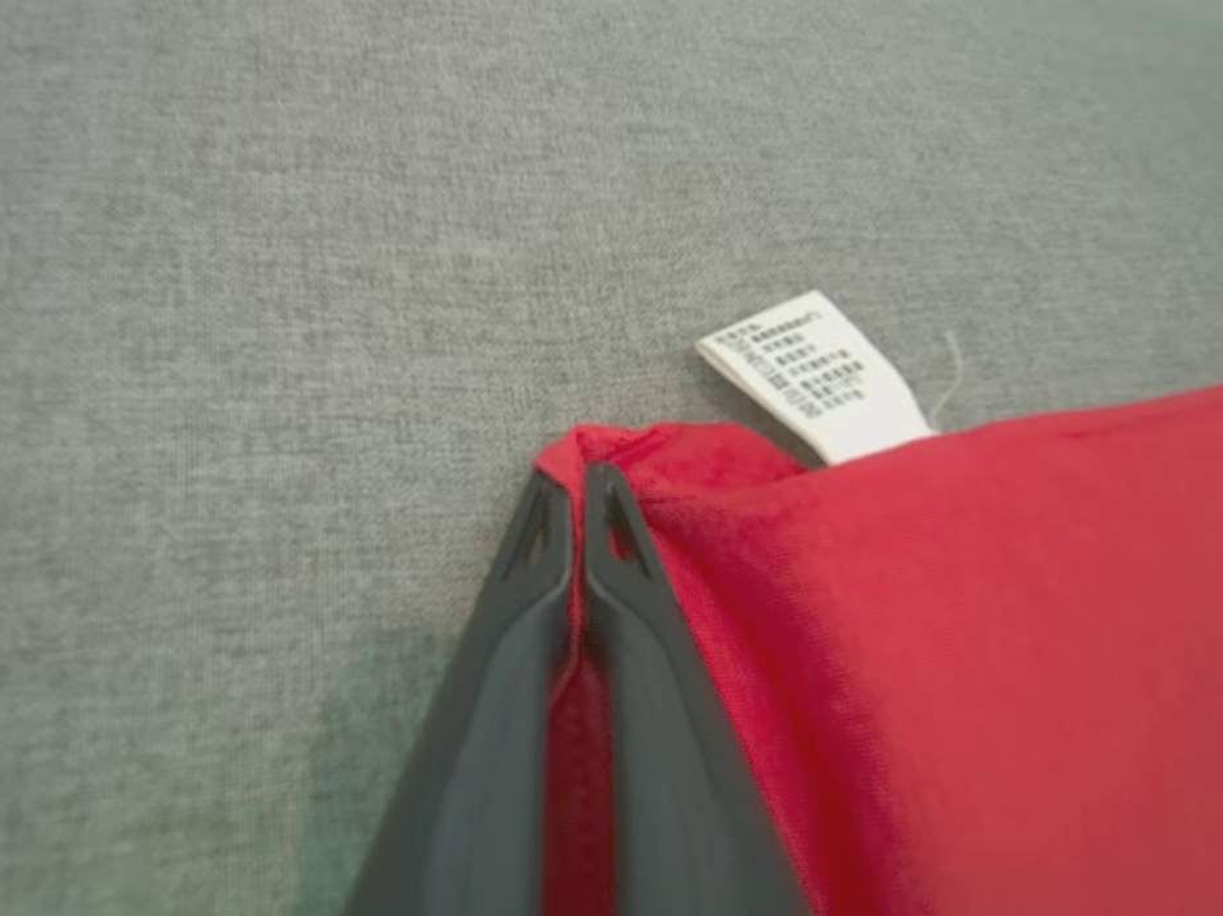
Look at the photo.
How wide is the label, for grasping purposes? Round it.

1in

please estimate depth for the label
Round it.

4in

